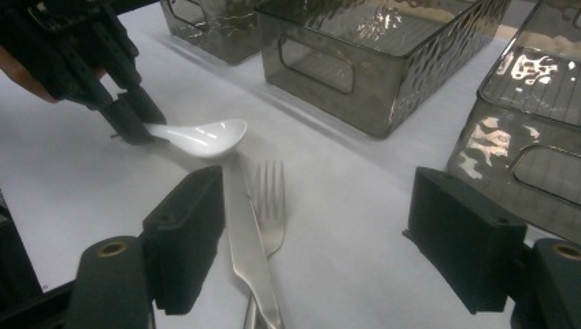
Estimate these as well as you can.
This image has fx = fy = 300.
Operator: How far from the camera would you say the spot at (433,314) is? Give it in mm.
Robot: 162 millimetres
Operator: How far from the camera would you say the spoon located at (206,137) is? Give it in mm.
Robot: 241 millimetres
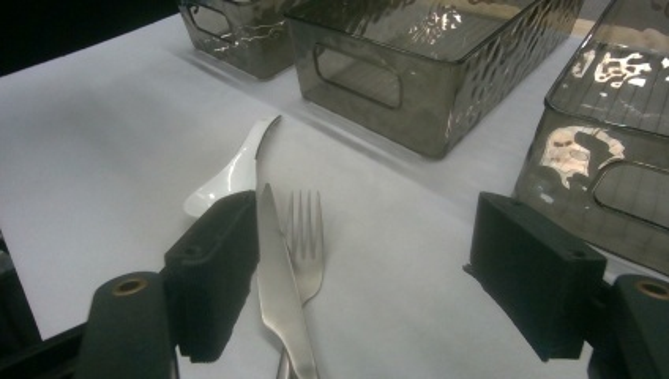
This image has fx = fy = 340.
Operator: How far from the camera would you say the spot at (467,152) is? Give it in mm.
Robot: 254 millimetres
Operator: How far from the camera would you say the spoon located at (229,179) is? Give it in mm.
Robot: 247 millimetres
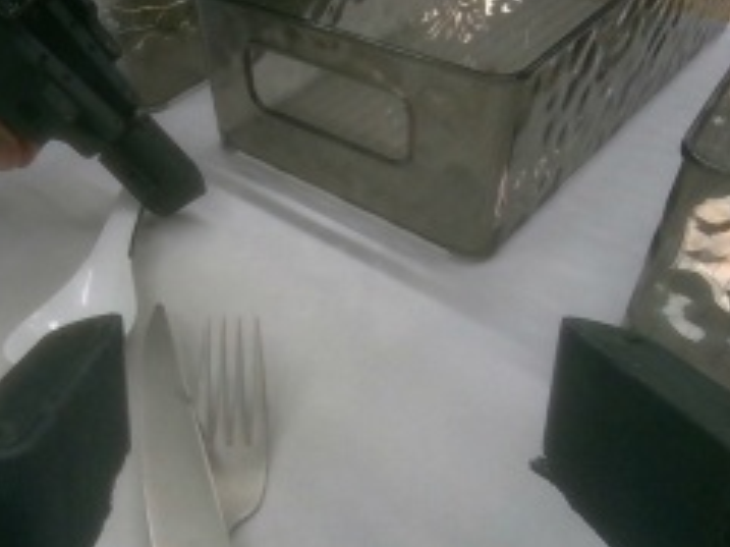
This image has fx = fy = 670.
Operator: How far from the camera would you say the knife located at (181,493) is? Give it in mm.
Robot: 180 millimetres
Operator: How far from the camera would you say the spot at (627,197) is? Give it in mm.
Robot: 293 millimetres
